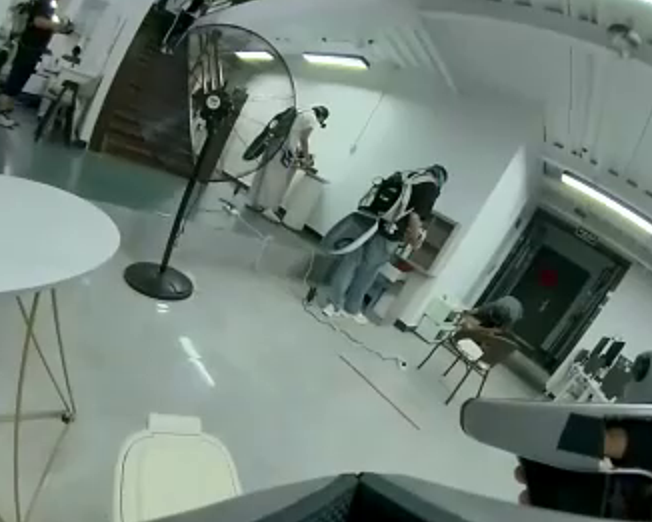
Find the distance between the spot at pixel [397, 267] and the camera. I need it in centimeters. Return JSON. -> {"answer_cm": 292}
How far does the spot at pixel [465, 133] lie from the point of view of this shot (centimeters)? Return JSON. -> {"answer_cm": 311}
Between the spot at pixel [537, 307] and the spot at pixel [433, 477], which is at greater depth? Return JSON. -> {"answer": "spot at pixel [537, 307]"}
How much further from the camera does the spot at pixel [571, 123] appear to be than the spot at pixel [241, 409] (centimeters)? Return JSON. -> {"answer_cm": 140}
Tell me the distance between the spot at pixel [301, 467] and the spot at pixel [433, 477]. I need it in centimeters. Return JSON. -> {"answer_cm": 72}
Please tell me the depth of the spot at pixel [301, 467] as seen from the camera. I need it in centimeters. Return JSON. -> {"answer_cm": 96}
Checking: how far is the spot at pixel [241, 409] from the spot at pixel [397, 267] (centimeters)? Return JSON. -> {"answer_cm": 216}
